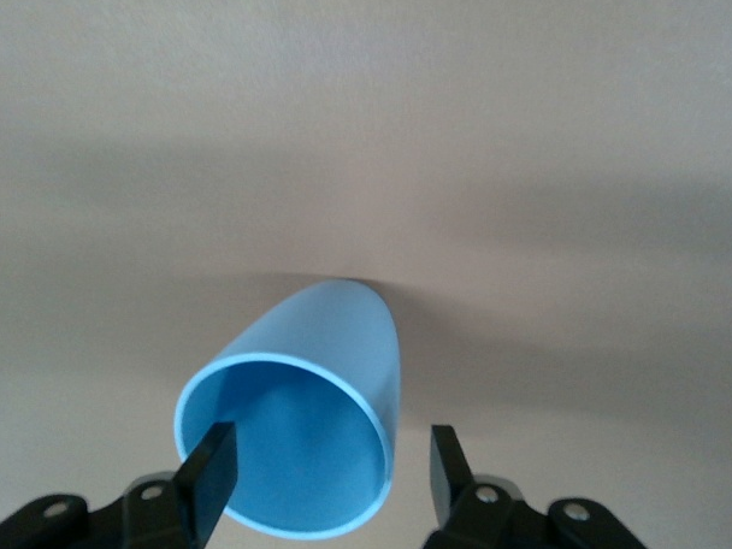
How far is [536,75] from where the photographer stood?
200 mm

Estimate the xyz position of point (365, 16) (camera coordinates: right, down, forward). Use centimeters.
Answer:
(0.0, -11.3, 20.4)

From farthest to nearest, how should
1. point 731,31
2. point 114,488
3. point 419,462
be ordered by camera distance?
point 114,488 → point 419,462 → point 731,31

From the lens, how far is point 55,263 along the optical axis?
0.906ft

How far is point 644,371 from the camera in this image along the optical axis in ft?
0.778

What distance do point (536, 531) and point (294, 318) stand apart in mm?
92

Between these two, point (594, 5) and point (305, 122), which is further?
point (305, 122)

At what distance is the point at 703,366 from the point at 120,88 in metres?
0.325

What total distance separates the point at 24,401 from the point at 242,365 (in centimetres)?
24.2

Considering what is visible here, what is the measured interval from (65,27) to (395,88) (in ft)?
0.544

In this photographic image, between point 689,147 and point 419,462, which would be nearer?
point 689,147

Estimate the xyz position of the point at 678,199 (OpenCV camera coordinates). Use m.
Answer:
(0.140, -0.034, 0.207)

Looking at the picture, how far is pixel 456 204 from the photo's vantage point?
0.225 metres

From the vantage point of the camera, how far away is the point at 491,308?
0.240 m

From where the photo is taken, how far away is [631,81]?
19.5 cm

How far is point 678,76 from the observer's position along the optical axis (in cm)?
19.1

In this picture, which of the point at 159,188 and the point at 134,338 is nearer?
the point at 159,188

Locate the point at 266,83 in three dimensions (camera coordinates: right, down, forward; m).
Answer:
(-0.047, -0.091, 0.221)

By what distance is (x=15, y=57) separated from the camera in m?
0.237

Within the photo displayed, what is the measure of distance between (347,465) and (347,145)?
0.469ft

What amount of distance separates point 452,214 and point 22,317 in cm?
27.6

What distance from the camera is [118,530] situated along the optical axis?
105mm

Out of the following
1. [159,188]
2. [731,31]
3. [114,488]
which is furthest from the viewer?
[114,488]
